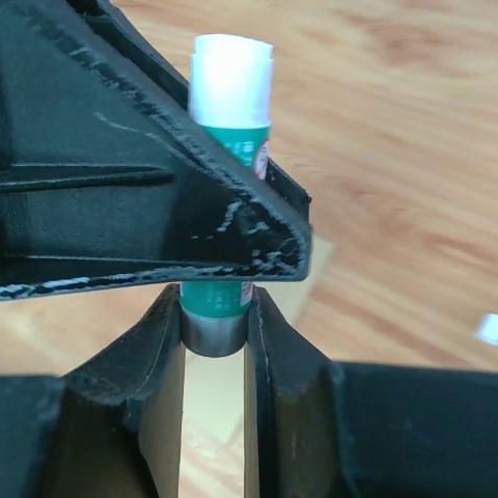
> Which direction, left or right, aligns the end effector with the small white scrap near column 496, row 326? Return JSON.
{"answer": "right"}
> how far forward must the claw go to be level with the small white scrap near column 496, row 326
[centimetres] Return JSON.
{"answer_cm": 10.4}
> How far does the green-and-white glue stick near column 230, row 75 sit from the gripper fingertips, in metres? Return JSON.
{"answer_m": 0.080}
